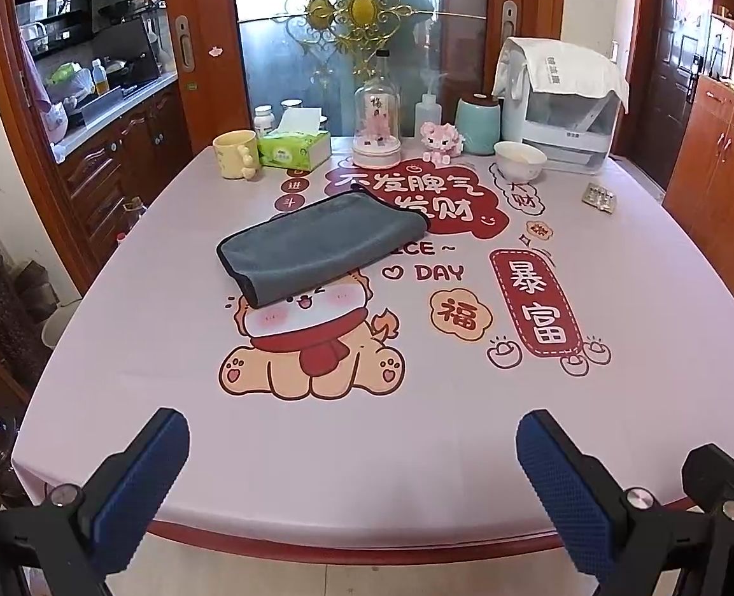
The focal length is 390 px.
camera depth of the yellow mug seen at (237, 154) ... 72.2 cm
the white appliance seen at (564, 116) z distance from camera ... 72.0 cm
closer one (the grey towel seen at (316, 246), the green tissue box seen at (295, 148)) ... The grey towel
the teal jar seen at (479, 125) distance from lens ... 80.6 cm
